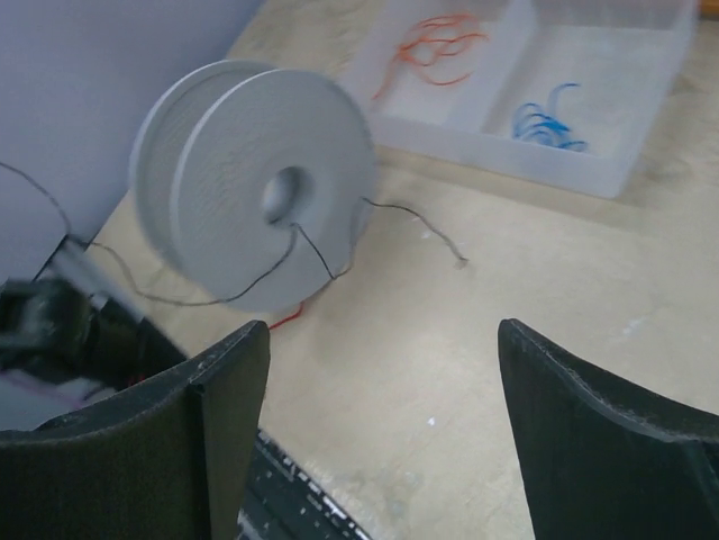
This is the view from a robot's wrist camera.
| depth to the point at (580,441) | 8 centimeters. |
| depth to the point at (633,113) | 39 centimeters. |
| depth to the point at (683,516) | 6 centimeters. |
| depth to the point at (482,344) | 38 centimeters. |
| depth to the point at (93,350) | 49 centimeters. |
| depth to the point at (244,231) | 38 centimeters. |
